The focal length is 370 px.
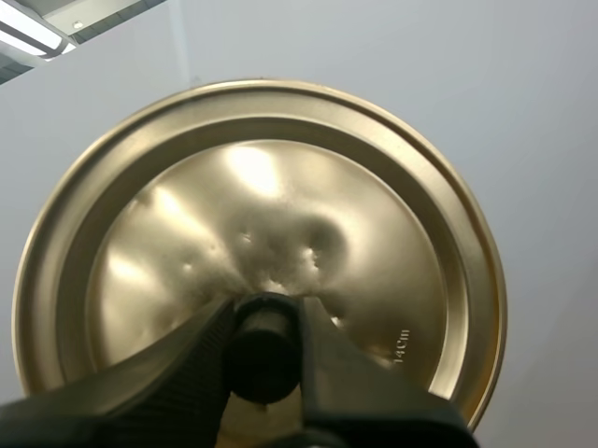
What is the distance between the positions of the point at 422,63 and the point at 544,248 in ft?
0.806

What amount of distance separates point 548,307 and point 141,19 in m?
0.546

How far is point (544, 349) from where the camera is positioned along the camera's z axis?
43.7cm

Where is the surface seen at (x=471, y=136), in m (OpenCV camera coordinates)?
(0.172, -0.090, 0.375)

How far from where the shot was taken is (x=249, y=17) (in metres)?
0.365

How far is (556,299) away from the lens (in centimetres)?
42.2

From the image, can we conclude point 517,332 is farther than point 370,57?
Yes

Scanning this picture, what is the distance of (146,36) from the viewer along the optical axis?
0.363m

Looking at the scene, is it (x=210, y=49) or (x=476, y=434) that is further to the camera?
(x=476, y=434)

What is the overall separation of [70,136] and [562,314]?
0.585 metres

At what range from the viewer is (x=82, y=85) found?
0.366 m

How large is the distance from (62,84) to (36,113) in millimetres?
40

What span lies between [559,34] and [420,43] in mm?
143

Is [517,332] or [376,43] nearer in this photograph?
[376,43]

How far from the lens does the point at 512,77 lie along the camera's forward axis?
0.372 meters

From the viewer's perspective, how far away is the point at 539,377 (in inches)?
17.54

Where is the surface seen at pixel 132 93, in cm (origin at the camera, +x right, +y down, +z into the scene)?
(-17.8, -13.3, 37.0)

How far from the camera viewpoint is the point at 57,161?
37.3cm

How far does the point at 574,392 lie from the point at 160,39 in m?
0.642

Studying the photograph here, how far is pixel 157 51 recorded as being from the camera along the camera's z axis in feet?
1.199

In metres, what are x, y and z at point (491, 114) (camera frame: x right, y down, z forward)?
(0.194, -0.113, 0.376)
